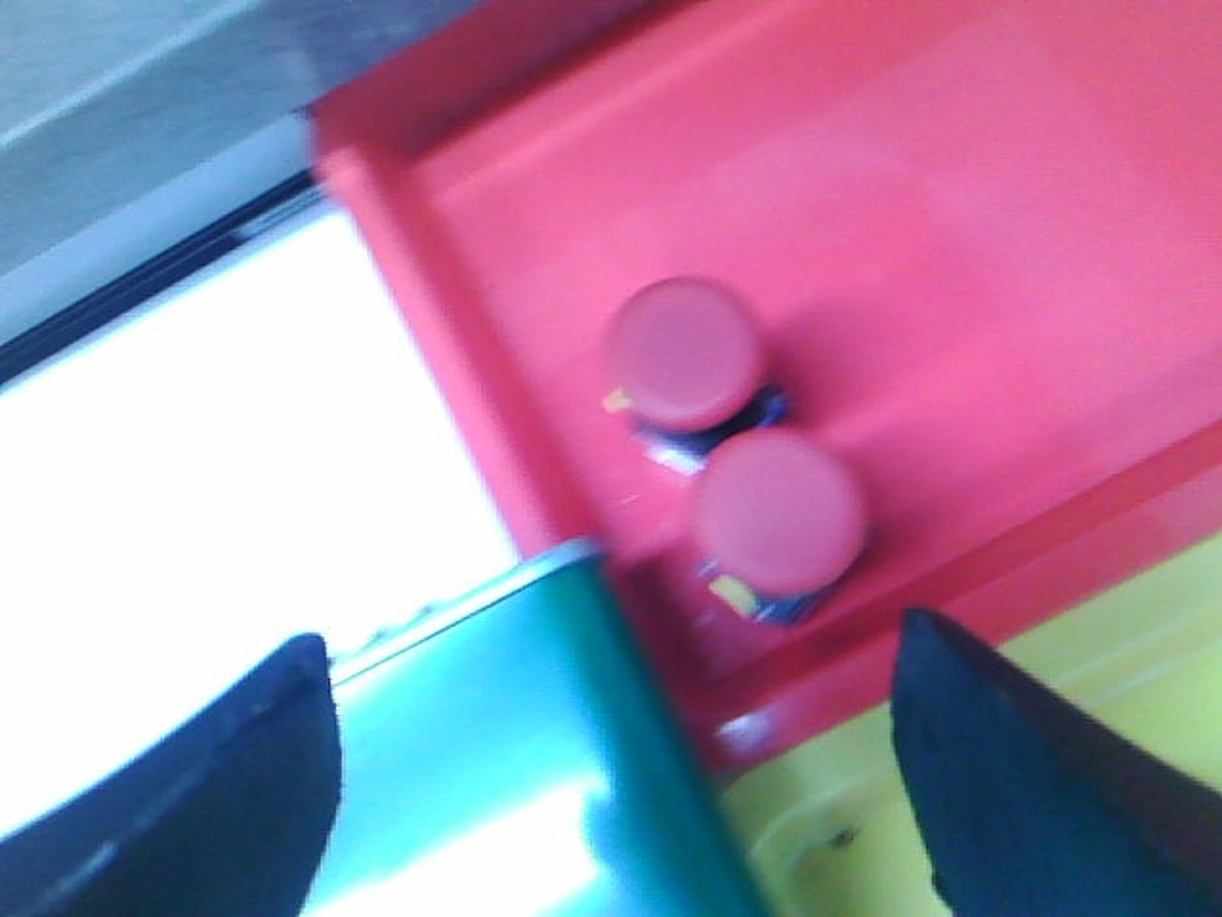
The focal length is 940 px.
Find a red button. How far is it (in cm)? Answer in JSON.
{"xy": [778, 505], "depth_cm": 20.3}
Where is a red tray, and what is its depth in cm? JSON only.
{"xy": [957, 199], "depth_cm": 29.2}
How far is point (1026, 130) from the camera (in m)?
0.29
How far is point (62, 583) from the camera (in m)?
0.33
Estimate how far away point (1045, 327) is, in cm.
27.5
